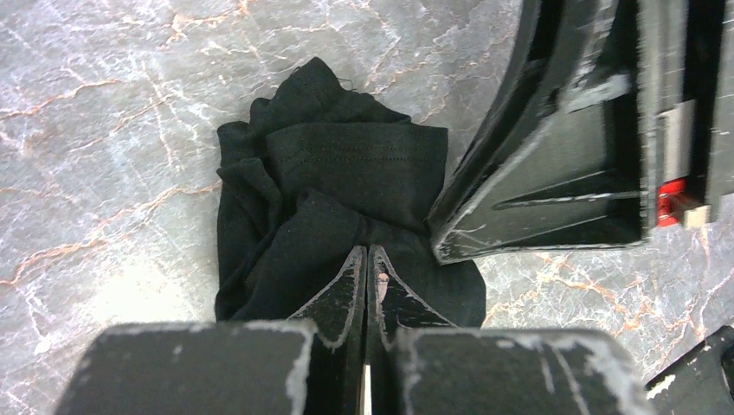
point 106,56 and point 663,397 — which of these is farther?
point 663,397

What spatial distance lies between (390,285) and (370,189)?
0.237 ft

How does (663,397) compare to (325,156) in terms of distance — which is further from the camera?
(663,397)

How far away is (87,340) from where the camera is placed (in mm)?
140

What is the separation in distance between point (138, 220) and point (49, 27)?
8.1cm

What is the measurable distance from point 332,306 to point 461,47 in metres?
0.18

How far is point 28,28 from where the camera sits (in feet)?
0.46

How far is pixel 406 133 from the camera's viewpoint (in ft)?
0.56

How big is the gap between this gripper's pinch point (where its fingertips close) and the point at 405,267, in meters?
0.02

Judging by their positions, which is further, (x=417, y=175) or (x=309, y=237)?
(x=417, y=175)

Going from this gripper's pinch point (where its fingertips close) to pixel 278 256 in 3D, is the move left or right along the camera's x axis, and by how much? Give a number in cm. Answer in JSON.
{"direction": "left", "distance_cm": 3.3}

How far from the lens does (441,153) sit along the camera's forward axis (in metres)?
0.18

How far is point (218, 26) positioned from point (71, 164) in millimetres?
83

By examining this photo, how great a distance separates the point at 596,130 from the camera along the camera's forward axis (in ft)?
0.41

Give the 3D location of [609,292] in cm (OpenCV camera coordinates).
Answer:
(15.4, 5.5, 24.1)

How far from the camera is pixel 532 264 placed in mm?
219

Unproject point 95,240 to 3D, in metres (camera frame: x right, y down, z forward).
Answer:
(-0.107, 0.012, 0.143)

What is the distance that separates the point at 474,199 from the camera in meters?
0.14

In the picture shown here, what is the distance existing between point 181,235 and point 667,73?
0.17 m

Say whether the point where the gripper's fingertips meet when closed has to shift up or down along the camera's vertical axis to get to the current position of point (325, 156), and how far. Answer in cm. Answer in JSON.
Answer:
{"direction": "up", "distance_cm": 4.1}

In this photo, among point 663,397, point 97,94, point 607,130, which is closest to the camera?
point 607,130

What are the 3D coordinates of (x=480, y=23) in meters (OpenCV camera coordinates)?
(0.064, -0.110, 0.220)

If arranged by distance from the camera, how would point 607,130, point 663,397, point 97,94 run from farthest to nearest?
point 663,397, point 97,94, point 607,130

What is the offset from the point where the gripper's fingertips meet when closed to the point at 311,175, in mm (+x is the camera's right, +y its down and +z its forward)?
(-24, -32, 9)

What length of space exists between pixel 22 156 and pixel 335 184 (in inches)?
4.58

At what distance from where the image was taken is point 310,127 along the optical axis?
16.0 centimetres

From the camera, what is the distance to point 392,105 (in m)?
0.19
